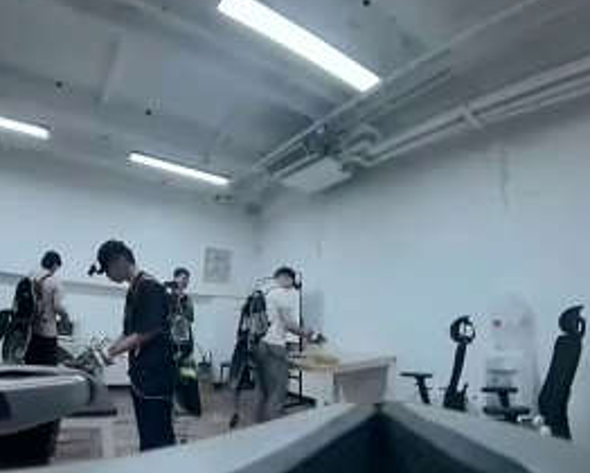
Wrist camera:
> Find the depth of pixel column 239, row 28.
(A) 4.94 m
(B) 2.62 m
B
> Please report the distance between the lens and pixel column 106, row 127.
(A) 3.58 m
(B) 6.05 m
A
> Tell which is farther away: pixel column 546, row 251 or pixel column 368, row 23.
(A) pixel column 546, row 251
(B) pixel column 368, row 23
B
